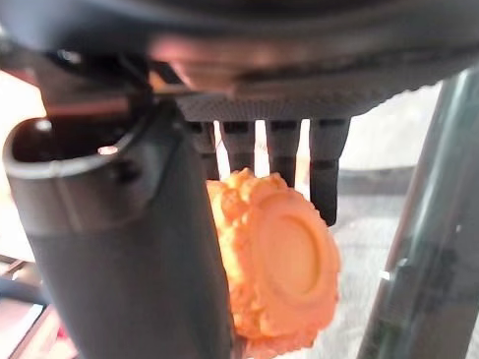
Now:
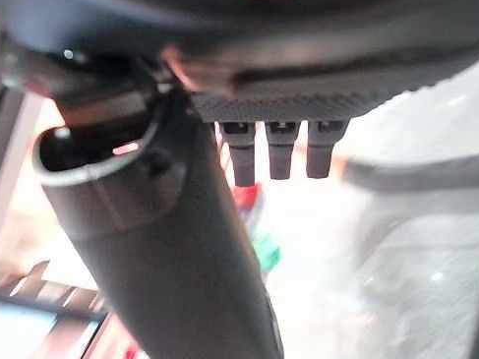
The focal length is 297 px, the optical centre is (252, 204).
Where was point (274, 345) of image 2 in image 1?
on the gripper
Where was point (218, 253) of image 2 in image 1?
on the gripper
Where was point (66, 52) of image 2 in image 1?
on the gripper
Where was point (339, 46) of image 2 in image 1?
on the gripper
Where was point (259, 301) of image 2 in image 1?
on the gripper
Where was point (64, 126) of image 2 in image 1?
on the gripper
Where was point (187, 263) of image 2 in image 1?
on the gripper
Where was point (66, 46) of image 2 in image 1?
on the gripper
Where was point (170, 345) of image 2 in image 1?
on the gripper
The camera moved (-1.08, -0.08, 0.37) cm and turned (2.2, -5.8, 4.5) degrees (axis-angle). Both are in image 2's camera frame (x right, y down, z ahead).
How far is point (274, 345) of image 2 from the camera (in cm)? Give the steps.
Match in image 1: it moves with the camera, so can't triangulate
Estimated depth ≈ 10.5 cm
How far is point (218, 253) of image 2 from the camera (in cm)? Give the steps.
Match in image 1: it moves with the camera, so can't triangulate
Estimated depth ≈ 7.2 cm
